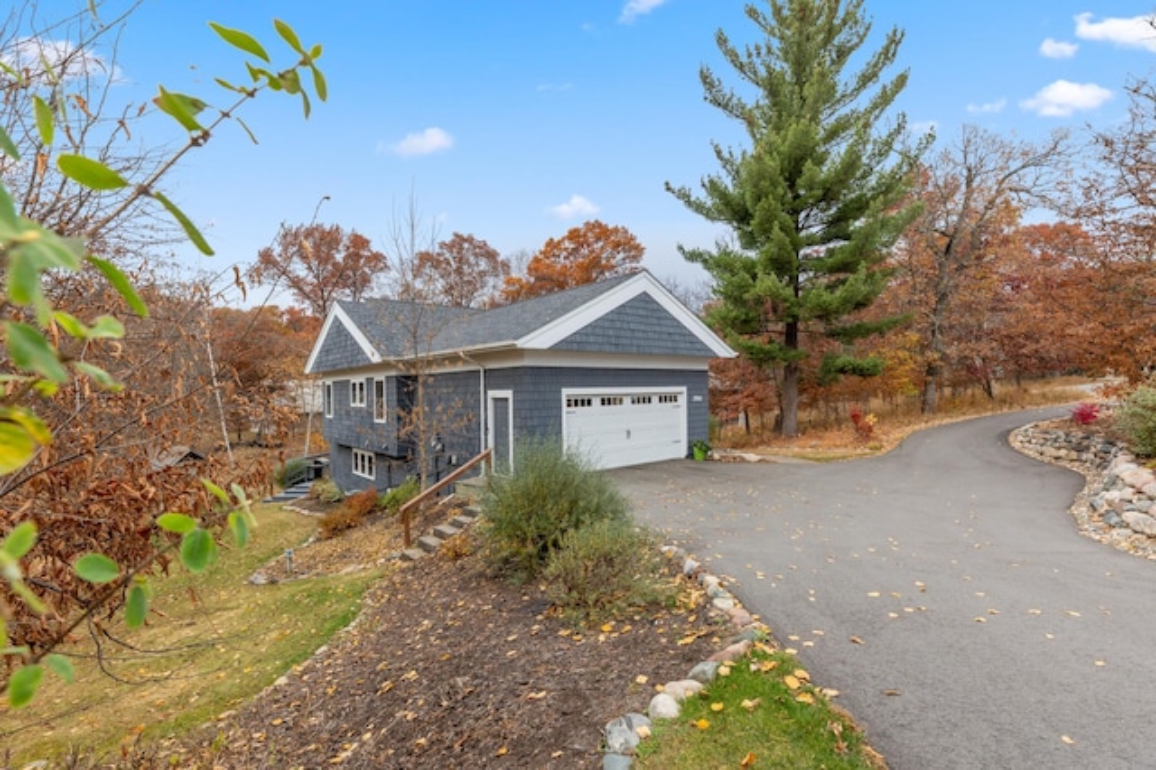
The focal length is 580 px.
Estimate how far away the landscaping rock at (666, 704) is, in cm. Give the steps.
Opposite edges: (647, 708), (681, 707)
Actual size ≈ 21.6 cm
Size in pixels = √((681 − 647)² + (708 − 707)²) = 34 px
Depth = focal length × actual size ÷ size in pixels = 580 × 21.6 ÷ 34 = 368.5 cm
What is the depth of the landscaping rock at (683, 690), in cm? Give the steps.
Opposite edges: (664, 692), (703, 685)
Actual size ≈ 27.0 cm
Size in pixels = √((703 − 664)² + (692 − 685)²) = 40 px
Depth = focal length × actual size ÷ size in pixels = 580 × 27.0 ÷ 40 = 391.5 cm
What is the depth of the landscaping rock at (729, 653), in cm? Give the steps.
Opposite edges: (712, 661), (751, 641)
Actual size ≈ 32.7 cm
Size in pixels = √((751 − 712)² + (661 − 641)²) = 44 px
Depth = focal length × actual size ÷ size in pixels = 580 × 32.7 ÷ 44 = 431.0 cm
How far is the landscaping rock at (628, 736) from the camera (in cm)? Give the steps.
Opposite edges: (604, 734), (648, 734)
Actual size ≈ 27.1 cm
Size in pixels = 648 − 604 = 44 px
Depth = focal length × actual size ÷ size in pixels = 580 × 27.1 ÷ 44 = 357.2 cm
